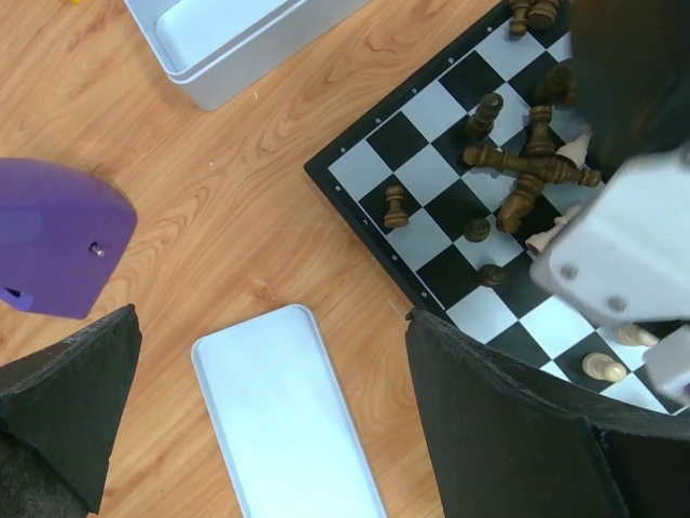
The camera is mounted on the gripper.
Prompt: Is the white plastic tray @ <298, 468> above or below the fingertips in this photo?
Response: below

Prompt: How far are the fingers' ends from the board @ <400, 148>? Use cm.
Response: 22.0 cm

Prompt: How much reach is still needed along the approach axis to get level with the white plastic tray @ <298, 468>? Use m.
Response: 0.018 m

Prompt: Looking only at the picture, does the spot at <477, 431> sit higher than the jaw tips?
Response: no

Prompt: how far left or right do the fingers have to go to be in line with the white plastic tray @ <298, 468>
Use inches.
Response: 0.7 in right

